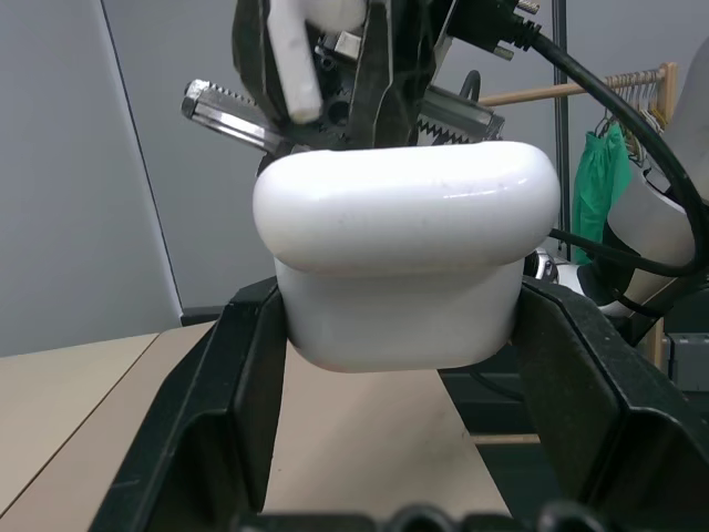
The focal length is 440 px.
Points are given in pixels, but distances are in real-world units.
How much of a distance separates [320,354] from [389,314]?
17 millimetres

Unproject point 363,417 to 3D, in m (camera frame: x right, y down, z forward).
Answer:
(0.008, 0.132, 0.389)

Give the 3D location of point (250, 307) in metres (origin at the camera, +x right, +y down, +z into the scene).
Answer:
(-0.019, 0.007, 0.081)

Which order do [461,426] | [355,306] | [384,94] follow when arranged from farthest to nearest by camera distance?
[461,426], [384,94], [355,306]

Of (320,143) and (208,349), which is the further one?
(320,143)

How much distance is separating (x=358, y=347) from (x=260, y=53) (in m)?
0.082

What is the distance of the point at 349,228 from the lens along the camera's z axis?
0.068 m

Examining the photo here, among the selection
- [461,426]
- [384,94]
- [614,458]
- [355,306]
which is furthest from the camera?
[461,426]

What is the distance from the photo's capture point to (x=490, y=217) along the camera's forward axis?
0.223ft

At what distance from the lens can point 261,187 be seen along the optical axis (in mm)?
70

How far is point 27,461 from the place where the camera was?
40.8 cm

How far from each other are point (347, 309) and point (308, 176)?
0.029 metres

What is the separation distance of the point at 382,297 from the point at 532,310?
0.030 m

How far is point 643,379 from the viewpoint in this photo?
6.2cm

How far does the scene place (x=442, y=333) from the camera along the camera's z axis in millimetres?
88

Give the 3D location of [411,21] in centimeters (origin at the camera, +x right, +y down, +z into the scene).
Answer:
(1.5, -6.6, 11.5)

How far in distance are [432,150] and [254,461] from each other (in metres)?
0.057

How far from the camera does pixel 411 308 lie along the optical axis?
86mm

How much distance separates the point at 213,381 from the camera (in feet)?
0.209

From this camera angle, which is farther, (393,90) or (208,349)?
(393,90)

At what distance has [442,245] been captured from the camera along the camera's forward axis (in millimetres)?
70

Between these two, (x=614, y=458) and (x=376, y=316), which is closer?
(x=614, y=458)

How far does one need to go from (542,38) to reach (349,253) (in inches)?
4.94
